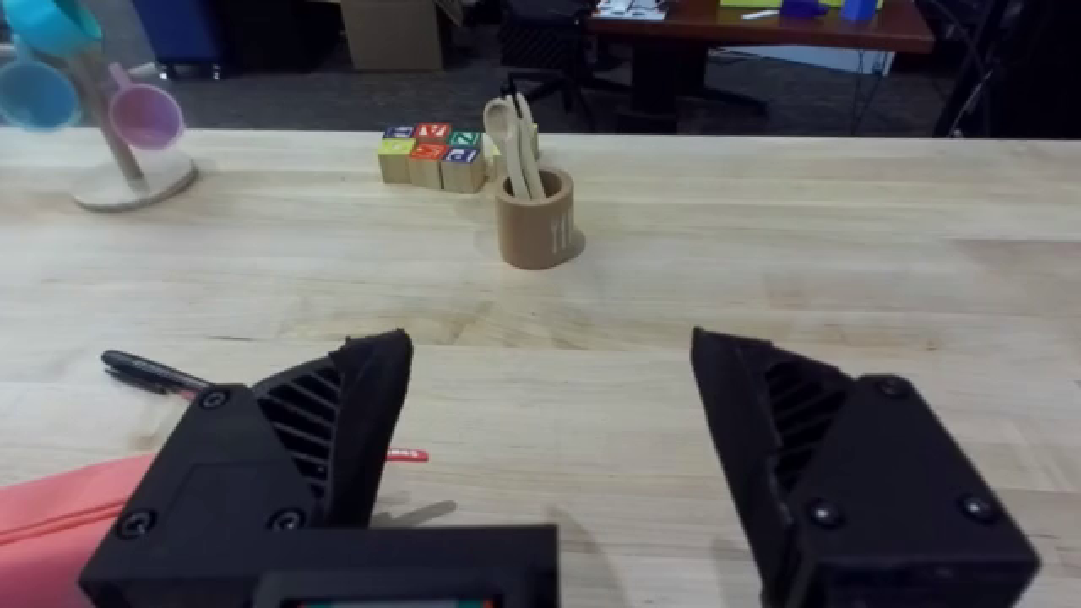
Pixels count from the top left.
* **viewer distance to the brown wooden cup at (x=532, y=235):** 17.6 inches.
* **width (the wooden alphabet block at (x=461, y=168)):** 1.5 inches.
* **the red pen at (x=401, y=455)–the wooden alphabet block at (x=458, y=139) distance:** 13.1 inches.
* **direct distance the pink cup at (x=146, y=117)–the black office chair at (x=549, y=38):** 85.4 inches.
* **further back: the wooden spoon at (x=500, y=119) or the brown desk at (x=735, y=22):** The brown desk.
